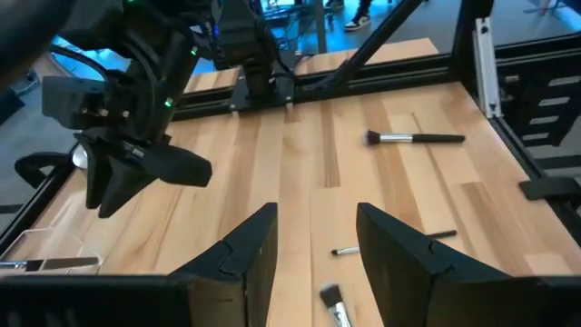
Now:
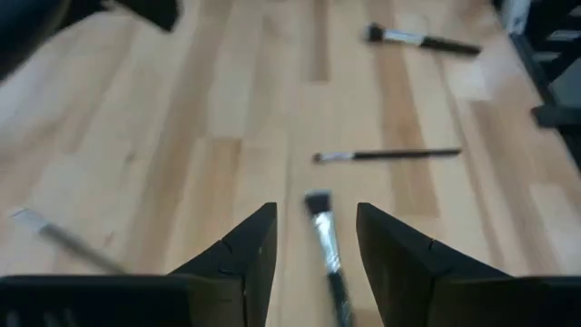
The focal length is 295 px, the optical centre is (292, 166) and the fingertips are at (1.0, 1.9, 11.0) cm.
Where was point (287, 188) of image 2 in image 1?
[311, 282]
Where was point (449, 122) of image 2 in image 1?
[445, 206]
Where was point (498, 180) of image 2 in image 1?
[495, 254]
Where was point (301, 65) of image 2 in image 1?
[316, 174]
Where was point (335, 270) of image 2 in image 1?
out of view
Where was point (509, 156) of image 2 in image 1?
[503, 229]
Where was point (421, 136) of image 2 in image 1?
[421, 224]
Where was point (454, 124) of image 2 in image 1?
[449, 208]
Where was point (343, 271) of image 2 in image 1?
out of view
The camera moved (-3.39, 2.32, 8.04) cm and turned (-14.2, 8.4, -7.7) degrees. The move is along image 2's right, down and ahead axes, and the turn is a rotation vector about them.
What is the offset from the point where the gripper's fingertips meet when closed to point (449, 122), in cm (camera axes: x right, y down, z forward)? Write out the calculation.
Same point in image 1: (445, 206)
Lens distortion: small
With the camera's turn undone = (445, 206) rotated by (14.2, -8.4, 7.7) degrees = (391, 148)
Disparity in x = 391 - 449 = -58 px
Pixels from centre = 391 - 292 = 99 px
Depth = (focal length * move right - pixels from centre * move ahead) / disparity = (295 * (-3.39) - 99 * 8.04) / (-58) = (-1000.05 - 795.96) / (-58) = -1796.01 / (-58) = 31.0 cm
Right of the camera ≈ 16.7 cm
Down from the camera ≈ -4.7 cm
Offset = (right, down, depth) - fingertips = (16.7, -4.7, 31.0) - (1.0, 1.9, 11.0) = (15.7, -6.6, 20.0) cm
Would the fingertips close on that exact spot? no
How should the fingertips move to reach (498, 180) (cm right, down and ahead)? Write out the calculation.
Same point in image 1: (495, 254)
Lens distortion: small
With the camera's turn undone = (495, 254) rotated by (14.2, -8.4, 7.7) degrees = (422, 195)
Disparity in x = 422 - 498 = -76 px
Pixels from centre = 422 - 292 = 130 px
Depth = (focal length * move right - pixels from centre * move ahead) / disparity = (295 * (-3.39) - 130 * 8.04) / (-76) = (-1000.05 - 1045.2) / (-76) = -2045.25 / (-76) = 26.9 cm
Right of the camera ≈ 19.0 cm
Down from the camera ≈ 1.3 cm
Offset = (right, down, depth) - fingertips = (19.0, 1.3, 26.9) - (1.0, 1.9, 11.0) = (18.0, -0.6, 15.9) cm
Would the fingertips close on that exact spot? no
